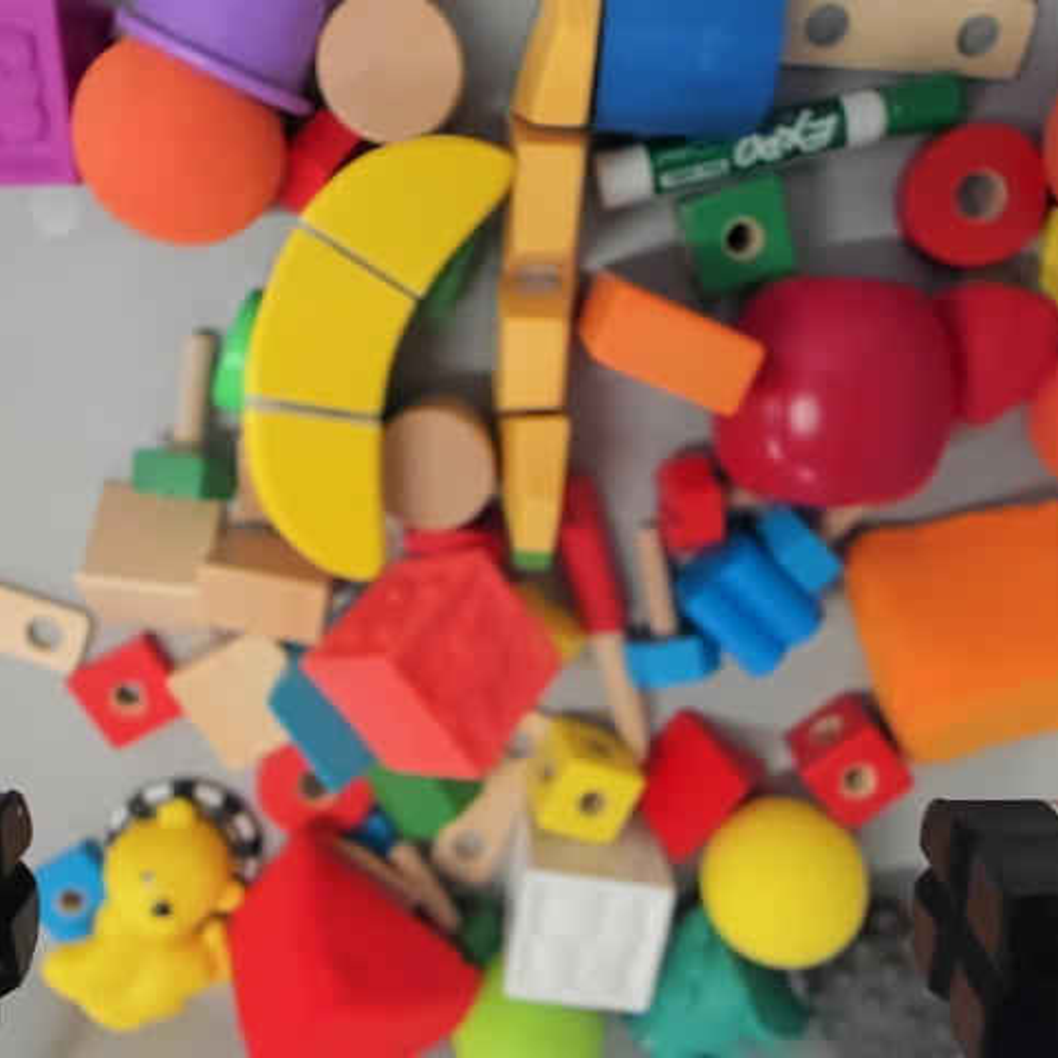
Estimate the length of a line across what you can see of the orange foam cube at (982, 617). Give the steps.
Physical size ≈ 9.0 cm
Edge pixels: (954, 516), (1016, 739)
Size in the image = √((1016 - 954)² + (739 - 516)²) = 231 px
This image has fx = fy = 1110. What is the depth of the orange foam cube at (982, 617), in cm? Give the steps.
Depth = focal length × physical size / size in the image = 1110 × 9.0 / 231 = 43.2 cm
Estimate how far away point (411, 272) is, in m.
0.331
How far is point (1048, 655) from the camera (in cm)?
38.7
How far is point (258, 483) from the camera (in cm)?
33.6
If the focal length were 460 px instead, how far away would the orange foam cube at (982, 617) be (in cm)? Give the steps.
Depth = focal length × physical size / size in the image = 460 × 9.0 / 231 = 17.9 cm
